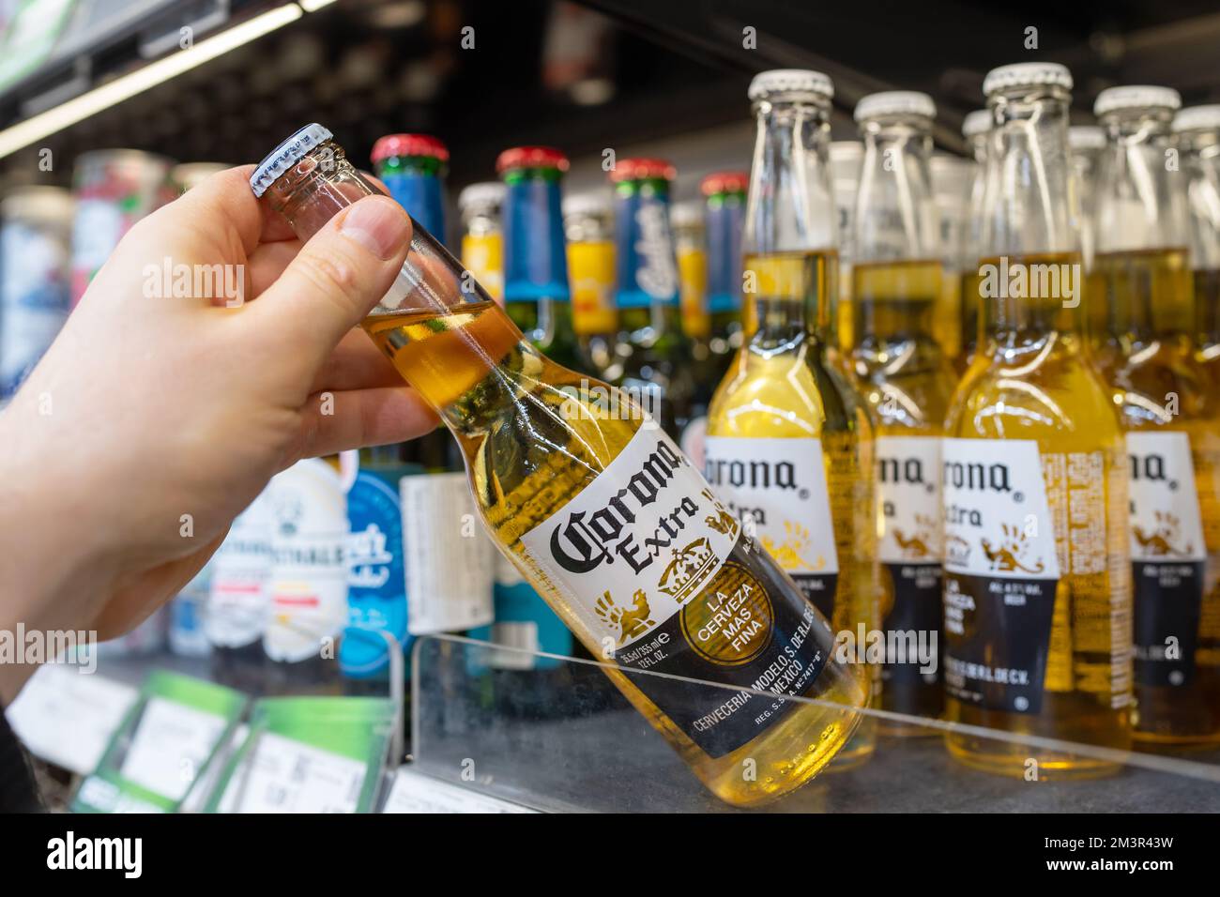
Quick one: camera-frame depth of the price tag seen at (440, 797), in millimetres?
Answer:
578 mm
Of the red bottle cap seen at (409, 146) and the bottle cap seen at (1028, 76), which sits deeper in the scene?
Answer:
the red bottle cap
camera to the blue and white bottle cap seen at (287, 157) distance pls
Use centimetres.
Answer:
51.7 cm
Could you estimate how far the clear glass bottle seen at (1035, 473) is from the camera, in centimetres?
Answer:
55.9 cm
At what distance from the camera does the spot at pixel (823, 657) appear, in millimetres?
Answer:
532 mm
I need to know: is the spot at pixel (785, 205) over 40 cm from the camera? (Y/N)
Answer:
Y
